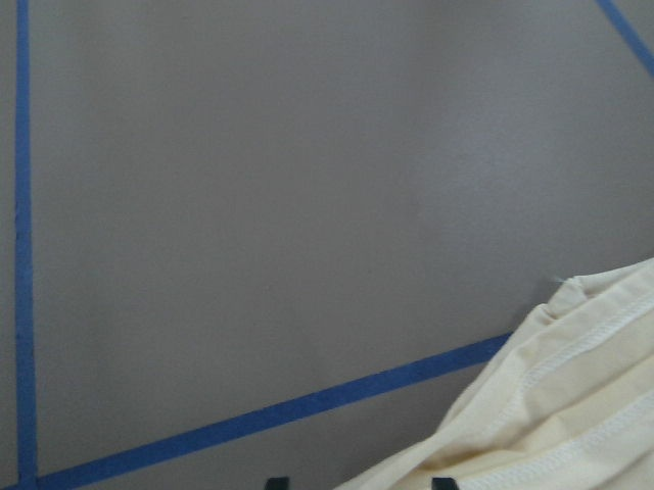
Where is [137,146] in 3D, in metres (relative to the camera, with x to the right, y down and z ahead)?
(-0.121, -0.065, 0.304)

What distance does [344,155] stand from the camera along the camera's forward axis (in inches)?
11.35

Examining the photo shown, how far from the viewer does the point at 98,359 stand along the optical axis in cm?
24.9

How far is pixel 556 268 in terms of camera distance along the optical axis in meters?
0.251

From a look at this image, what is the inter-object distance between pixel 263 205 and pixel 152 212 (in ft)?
0.218

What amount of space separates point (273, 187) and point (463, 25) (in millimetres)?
175

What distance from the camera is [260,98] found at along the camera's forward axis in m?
0.312

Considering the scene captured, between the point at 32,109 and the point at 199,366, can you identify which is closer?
the point at 199,366

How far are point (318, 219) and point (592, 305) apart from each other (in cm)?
14.9

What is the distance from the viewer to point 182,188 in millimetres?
288

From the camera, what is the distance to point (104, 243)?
10.92 inches

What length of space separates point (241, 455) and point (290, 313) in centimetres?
7.2

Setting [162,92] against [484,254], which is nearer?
[484,254]

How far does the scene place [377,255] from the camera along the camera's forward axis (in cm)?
26.1

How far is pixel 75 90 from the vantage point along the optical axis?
0.326m

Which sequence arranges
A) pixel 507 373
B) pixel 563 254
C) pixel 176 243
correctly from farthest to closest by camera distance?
1. pixel 176 243
2. pixel 563 254
3. pixel 507 373

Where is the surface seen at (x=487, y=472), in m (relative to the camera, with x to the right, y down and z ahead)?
(0.072, 0.101, 0.213)

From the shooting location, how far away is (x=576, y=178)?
0.271m

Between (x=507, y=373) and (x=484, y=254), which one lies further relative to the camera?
(x=484, y=254)

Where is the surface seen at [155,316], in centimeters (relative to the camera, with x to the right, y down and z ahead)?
(-9.2, 3.7, 25.6)

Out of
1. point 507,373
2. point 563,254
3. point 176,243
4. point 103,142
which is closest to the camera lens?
point 507,373

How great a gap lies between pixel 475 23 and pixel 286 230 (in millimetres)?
196

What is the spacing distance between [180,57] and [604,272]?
11.76 inches
